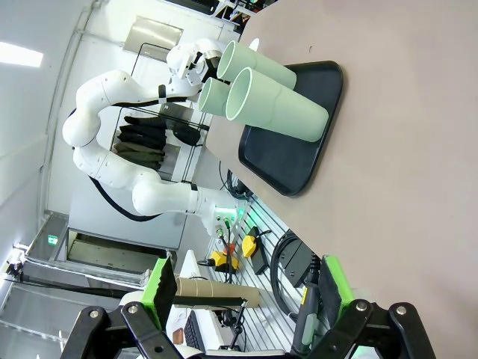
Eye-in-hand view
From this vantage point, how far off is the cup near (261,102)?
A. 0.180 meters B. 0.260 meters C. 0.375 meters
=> C
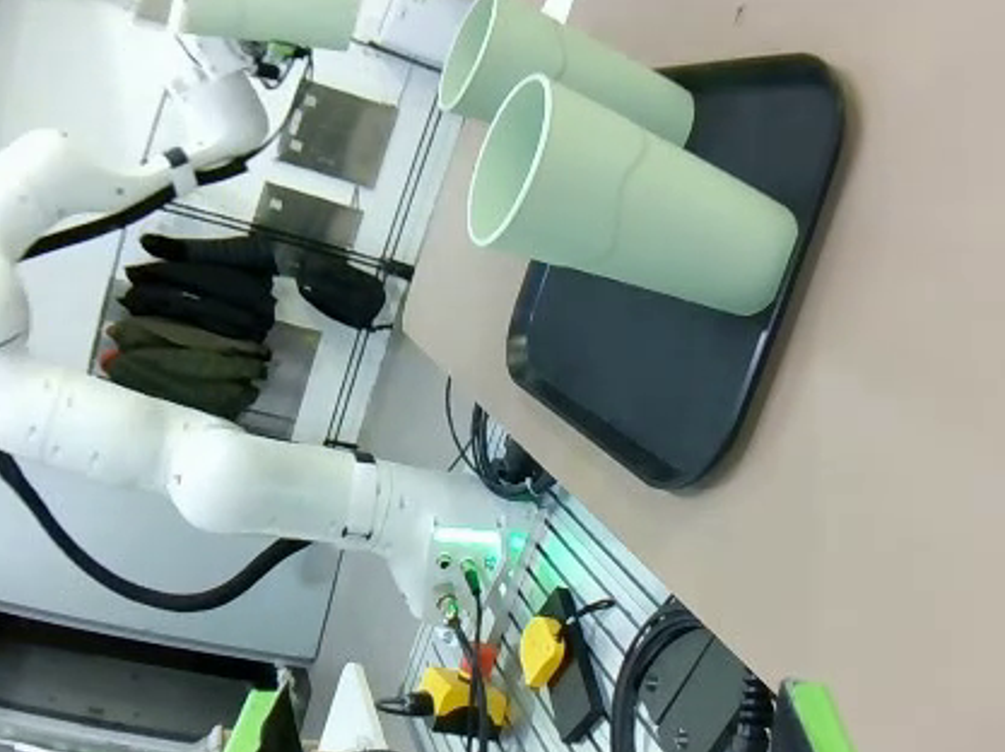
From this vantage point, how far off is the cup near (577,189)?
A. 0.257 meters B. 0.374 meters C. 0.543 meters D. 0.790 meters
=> B
